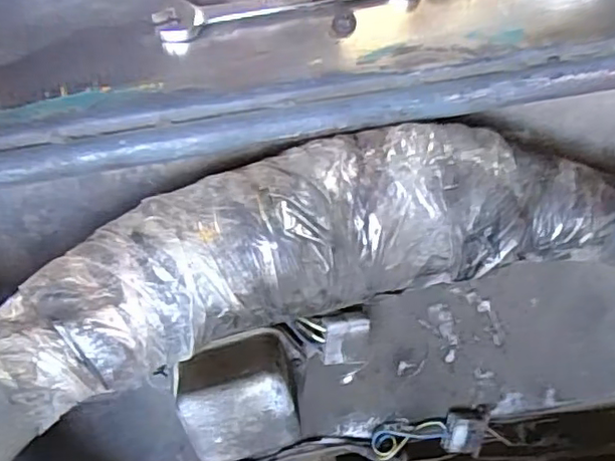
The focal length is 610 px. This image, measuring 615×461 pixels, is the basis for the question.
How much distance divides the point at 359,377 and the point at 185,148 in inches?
7.95

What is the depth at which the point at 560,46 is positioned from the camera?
13.43 inches

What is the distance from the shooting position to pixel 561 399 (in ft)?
1.467

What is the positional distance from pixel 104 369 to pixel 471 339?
0.254m

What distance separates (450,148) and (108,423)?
285mm

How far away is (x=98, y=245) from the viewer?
286mm

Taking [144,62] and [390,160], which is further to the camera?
[144,62]

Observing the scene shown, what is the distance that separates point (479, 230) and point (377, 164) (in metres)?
0.063

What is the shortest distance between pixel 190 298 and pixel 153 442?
188mm

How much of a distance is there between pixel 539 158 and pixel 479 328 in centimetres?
13.3

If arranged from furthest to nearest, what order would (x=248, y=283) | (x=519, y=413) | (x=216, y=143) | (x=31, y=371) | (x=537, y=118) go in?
(x=519, y=413) > (x=537, y=118) > (x=216, y=143) > (x=248, y=283) > (x=31, y=371)

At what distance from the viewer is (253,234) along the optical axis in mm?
282

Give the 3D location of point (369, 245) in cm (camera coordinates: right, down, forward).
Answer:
(3.0, 0.9, 30.4)

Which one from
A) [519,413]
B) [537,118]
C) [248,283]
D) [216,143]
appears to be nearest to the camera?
[248,283]

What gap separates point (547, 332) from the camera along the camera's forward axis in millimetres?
425

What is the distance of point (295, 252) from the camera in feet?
0.945

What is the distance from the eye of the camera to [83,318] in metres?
0.265

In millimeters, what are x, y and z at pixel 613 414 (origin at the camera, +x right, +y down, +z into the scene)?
(326, 198, 643)

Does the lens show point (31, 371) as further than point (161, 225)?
No

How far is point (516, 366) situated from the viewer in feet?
1.413

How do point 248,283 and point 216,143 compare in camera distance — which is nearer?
point 248,283

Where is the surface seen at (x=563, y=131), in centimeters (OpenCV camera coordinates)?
(15.0, -5.5, 37.7)

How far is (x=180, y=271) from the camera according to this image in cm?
27.8
